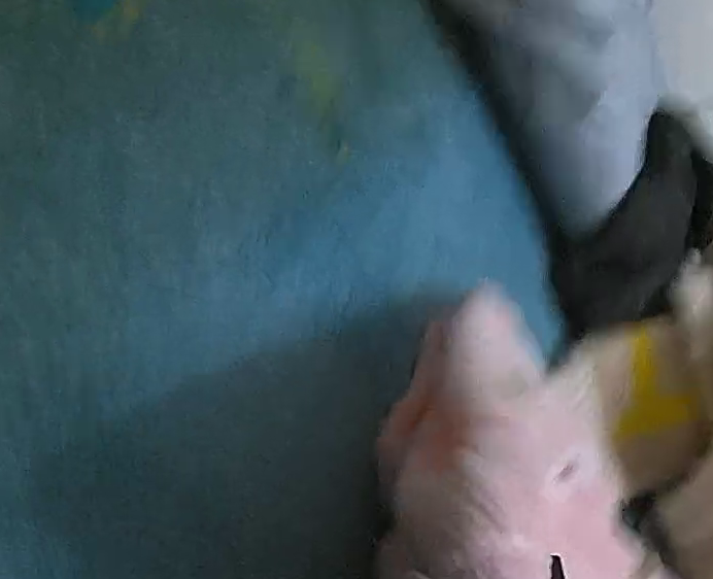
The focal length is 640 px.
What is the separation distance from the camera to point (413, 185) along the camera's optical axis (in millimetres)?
232

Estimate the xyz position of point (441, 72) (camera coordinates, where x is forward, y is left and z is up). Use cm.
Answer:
(29.0, -3.6, 10.4)

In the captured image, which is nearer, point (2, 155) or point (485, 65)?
point (2, 155)

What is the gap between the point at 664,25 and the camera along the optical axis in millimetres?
1366

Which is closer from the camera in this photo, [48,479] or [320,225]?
[48,479]

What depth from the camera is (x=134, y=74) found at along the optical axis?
13.9cm

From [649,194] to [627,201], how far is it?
1.8 cm

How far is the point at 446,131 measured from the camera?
27.4cm

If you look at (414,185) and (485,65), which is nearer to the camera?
(414,185)

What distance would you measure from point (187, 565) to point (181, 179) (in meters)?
0.083

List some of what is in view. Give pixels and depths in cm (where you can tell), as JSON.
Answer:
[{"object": "teal floral blanket", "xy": [13, 348], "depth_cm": 9.7}, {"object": "pink fleece garment", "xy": [529, 503]}]

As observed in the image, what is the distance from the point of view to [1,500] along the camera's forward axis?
3.35 inches

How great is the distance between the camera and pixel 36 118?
11.4cm

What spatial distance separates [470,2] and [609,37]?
77 mm

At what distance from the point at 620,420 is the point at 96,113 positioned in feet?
0.943

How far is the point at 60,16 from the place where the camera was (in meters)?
0.124

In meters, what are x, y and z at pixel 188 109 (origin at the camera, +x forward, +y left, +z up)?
(0.150, 0.043, 0.045)

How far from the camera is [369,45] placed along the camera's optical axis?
24.0 cm
